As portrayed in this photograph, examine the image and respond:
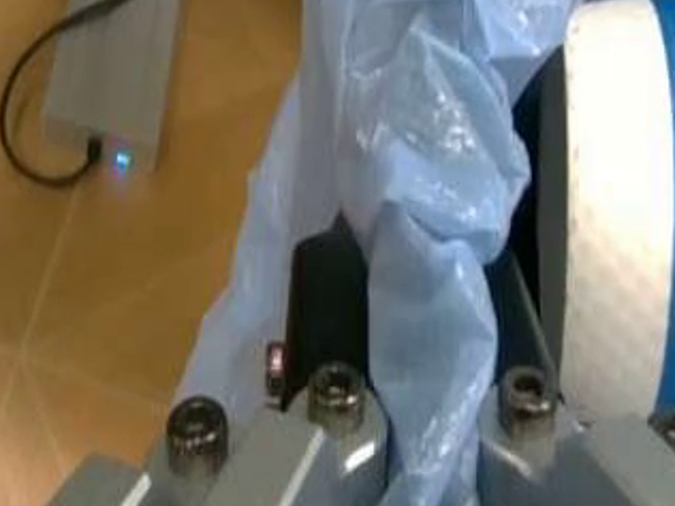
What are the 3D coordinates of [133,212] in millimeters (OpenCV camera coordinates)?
(-244, -37, 839)

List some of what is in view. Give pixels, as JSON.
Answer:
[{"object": "bag", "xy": [447, 24]}]

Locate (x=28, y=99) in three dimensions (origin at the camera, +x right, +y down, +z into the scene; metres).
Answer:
(-0.372, -0.139, 0.836)

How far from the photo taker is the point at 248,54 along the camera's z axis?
984mm

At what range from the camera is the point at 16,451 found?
2.330 ft

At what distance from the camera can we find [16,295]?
29.89 inches

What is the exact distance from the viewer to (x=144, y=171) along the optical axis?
2.826ft

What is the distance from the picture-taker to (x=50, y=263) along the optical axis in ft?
2.572

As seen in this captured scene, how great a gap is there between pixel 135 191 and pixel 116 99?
3.38 inches

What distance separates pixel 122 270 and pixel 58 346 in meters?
0.097

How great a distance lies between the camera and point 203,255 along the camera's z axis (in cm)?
85.3

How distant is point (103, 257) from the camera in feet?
2.651

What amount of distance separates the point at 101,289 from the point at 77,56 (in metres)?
0.219

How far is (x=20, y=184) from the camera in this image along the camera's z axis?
80.2 centimetres
